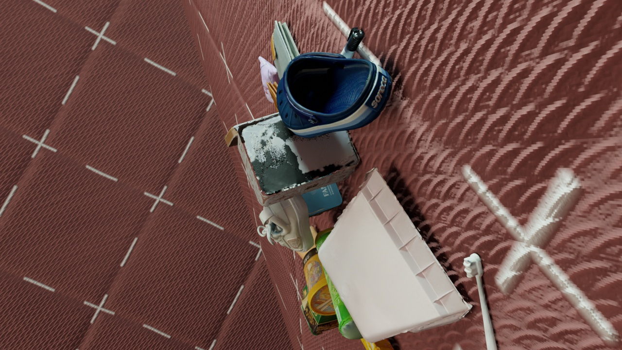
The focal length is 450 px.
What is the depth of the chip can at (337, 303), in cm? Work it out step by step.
Opposite edges: (322, 230), (352, 339)
Real span across the line of sight ≈ 21.4 cm
Span in the image = √((352 − 322)² + (339 − 230)²) = 113 px
Depth = focal length × real span ÷ span in the image = 450 × 21.4 ÷ 113 = 85.2 cm
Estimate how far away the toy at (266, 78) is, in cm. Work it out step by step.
Opposite edges: (263, 57), (270, 102)
Real span across the line of sight ≈ 10.7 cm
Span in the image = √((270 − 263)² + (102 − 57)²) = 46 px
Depth = focal length × real span ÷ span in the image = 450 × 10.7 ÷ 46 = 104.7 cm
